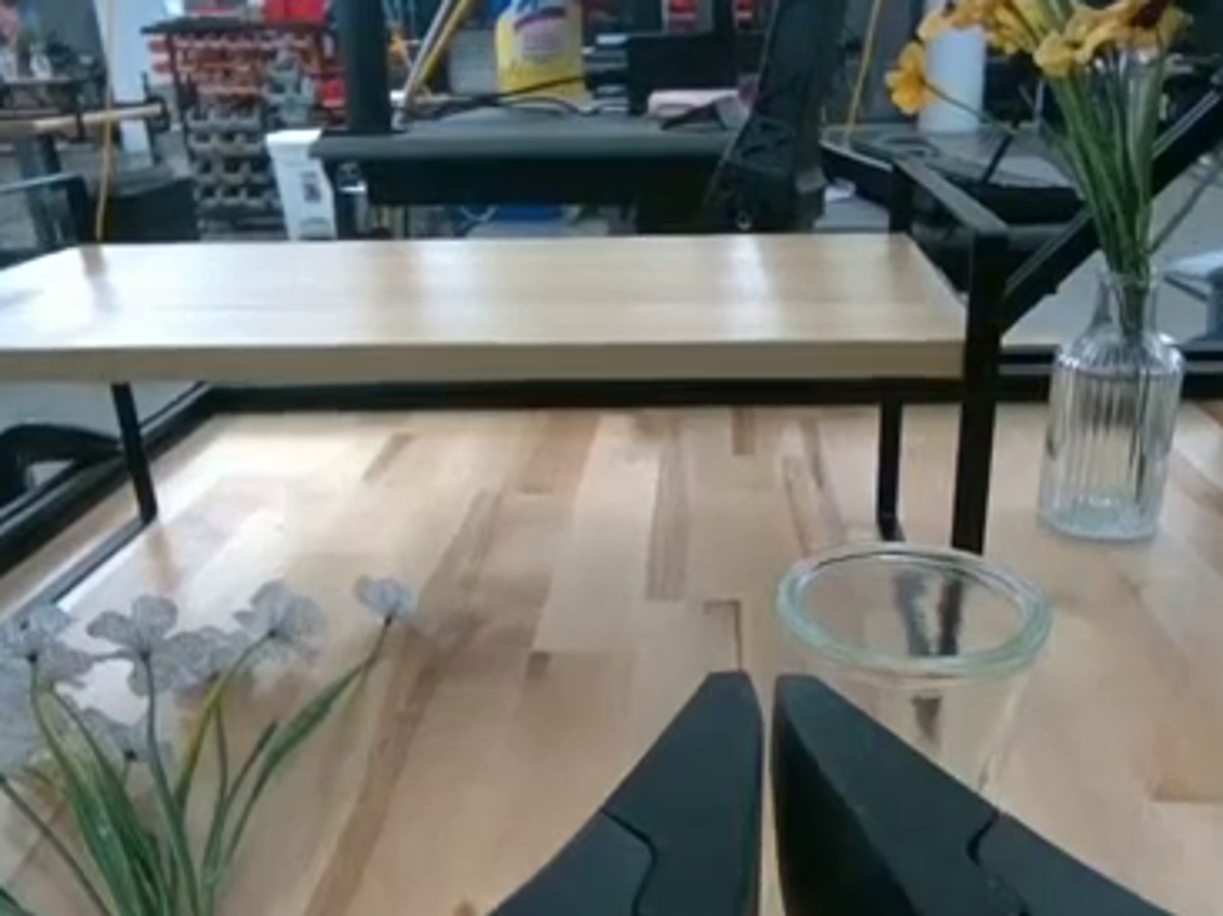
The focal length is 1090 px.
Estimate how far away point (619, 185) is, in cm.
113.8
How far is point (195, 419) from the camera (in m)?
0.736
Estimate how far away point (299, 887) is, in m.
0.355
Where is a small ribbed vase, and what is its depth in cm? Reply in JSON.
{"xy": [1111, 422], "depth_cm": 52.1}
